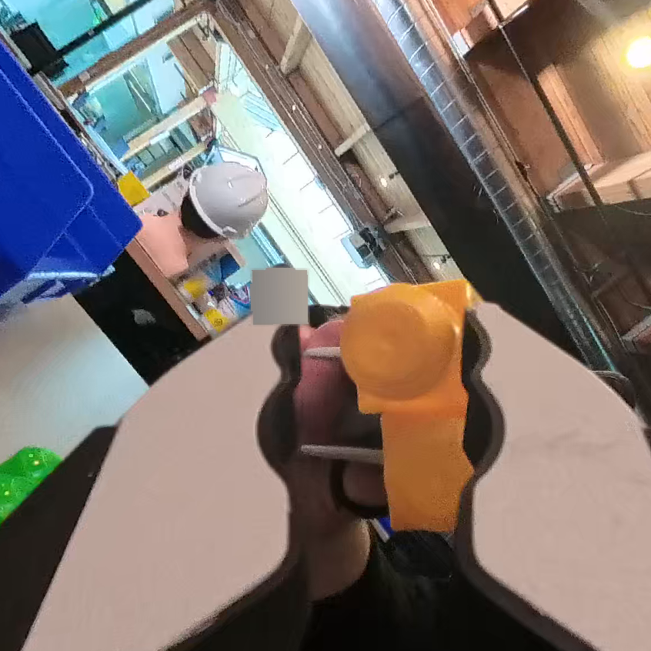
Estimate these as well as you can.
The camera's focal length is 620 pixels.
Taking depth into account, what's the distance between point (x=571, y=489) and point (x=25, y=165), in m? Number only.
0.304

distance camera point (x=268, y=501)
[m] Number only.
0.079

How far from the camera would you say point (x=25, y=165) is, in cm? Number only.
31.2

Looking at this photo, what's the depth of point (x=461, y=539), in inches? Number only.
2.8

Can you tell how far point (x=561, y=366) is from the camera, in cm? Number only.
10.1

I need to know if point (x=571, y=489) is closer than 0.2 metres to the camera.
Yep.

